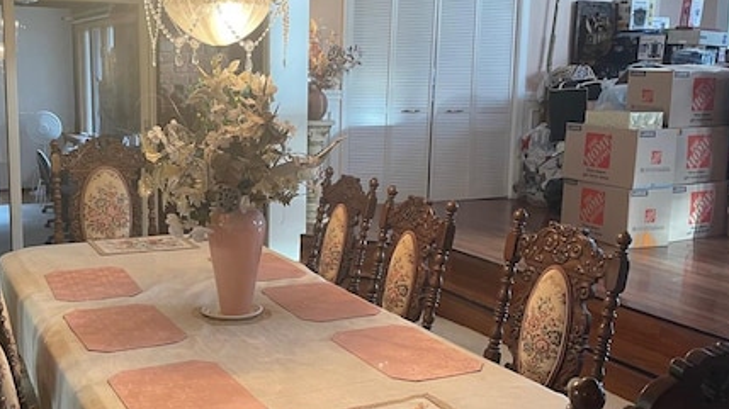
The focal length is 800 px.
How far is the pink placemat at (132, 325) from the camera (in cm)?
235.7
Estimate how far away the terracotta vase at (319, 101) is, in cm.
619.1
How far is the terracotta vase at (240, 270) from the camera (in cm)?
244.7
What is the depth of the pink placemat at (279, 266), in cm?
312.7
